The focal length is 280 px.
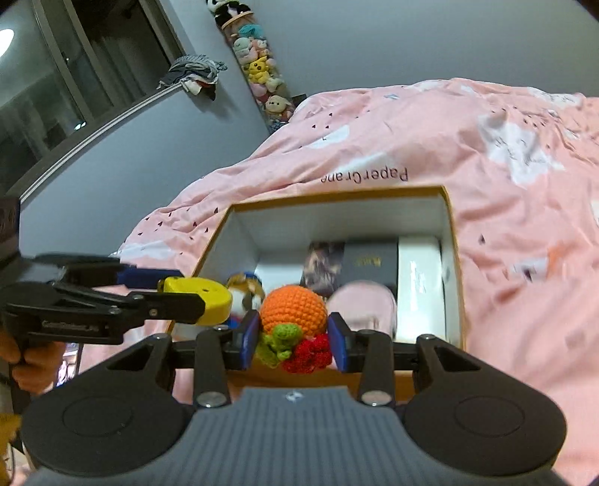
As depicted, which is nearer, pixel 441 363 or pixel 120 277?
pixel 441 363

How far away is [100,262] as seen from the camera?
0.186 m

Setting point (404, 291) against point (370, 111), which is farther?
point (370, 111)

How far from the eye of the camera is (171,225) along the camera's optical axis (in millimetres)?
650

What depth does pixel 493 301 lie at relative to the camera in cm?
24.6

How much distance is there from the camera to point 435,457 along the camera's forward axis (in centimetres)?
3.6

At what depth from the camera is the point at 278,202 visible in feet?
1.233

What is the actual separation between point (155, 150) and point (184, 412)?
1.624 metres

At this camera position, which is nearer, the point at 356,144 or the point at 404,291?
the point at 404,291

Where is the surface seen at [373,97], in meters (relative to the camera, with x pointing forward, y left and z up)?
(0.812, -0.258, 0.519)

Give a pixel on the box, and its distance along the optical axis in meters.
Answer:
[455, 269], 0.238 meters

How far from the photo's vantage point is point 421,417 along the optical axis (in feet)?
0.156

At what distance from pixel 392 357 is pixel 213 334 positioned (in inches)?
2.45

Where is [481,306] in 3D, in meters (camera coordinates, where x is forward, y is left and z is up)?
(0.253, -0.203, -0.059)

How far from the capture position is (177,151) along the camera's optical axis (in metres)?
1.475

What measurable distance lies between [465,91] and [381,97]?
11.03 inches

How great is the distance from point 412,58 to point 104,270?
1959mm

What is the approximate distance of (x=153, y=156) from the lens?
4.408 ft
